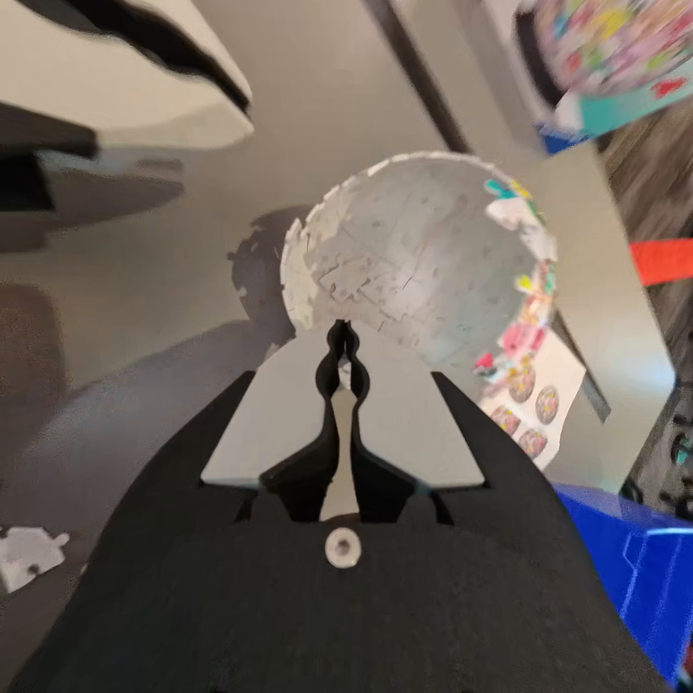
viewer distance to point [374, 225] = 5.7 in
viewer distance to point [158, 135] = 3.4 in
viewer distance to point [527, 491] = 2.4 in
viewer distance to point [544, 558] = 2.0 in
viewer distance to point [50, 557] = 6.2 in
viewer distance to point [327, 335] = 4.4 in
